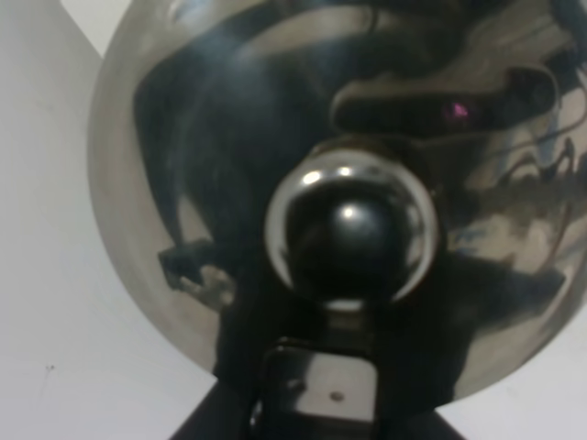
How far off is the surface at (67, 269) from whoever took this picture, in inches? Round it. Around 12 inches.
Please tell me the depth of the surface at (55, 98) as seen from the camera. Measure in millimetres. Around 305 millimetres.
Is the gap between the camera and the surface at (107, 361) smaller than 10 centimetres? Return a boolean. False
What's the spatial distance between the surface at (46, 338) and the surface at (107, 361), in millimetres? Around 35 millimetres.
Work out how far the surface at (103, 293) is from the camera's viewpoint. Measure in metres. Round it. Around 0.31 metres.
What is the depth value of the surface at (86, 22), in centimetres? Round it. Around 31 centimetres.
